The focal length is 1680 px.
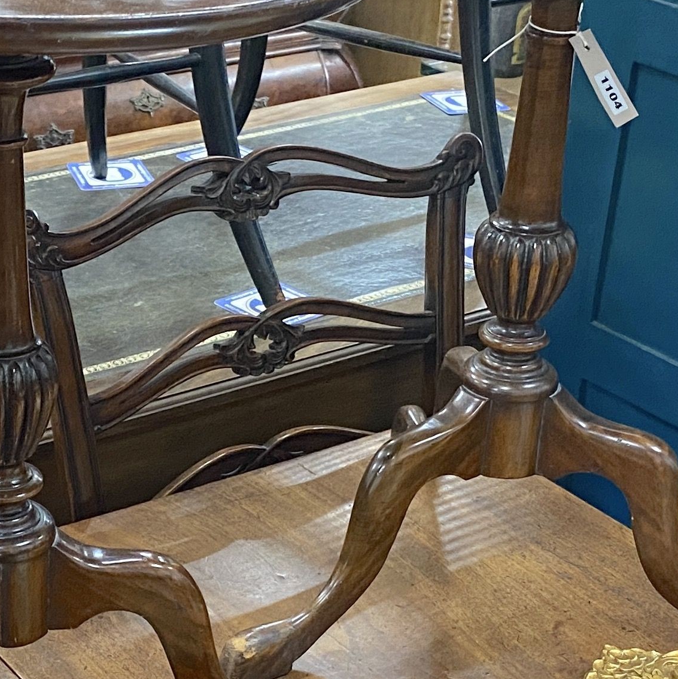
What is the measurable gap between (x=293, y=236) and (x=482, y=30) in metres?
0.41

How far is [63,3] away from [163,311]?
1303 mm

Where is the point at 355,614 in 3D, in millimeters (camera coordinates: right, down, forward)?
(16, 271, 1646)

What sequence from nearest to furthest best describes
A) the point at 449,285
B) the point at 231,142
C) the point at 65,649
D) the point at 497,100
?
the point at 65,649, the point at 449,285, the point at 231,142, the point at 497,100

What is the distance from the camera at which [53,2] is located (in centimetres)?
94

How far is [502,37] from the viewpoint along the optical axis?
4.30 meters

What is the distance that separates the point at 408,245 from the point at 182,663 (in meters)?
1.25

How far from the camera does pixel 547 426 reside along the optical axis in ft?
5.24

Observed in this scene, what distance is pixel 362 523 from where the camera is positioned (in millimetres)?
1531

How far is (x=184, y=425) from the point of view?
2054 mm

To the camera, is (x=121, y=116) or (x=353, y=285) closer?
(x=353, y=285)

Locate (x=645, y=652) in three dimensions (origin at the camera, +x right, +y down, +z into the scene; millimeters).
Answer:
(278, 285, 1528)

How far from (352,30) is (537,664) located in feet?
3.87

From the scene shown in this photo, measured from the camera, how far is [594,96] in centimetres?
202

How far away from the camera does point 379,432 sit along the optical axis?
2163mm

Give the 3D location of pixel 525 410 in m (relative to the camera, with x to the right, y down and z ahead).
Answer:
(0.17, 0.07, 1.57)

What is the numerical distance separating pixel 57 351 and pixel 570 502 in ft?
2.06

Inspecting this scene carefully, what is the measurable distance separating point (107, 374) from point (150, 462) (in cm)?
12

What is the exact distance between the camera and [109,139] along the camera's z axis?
299 cm

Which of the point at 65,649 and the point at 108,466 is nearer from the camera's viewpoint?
the point at 65,649

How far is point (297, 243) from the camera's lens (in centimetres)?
250

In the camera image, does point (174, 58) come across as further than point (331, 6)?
Yes

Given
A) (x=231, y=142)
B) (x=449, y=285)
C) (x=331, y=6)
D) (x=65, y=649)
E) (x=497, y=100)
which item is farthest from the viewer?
(x=497, y=100)
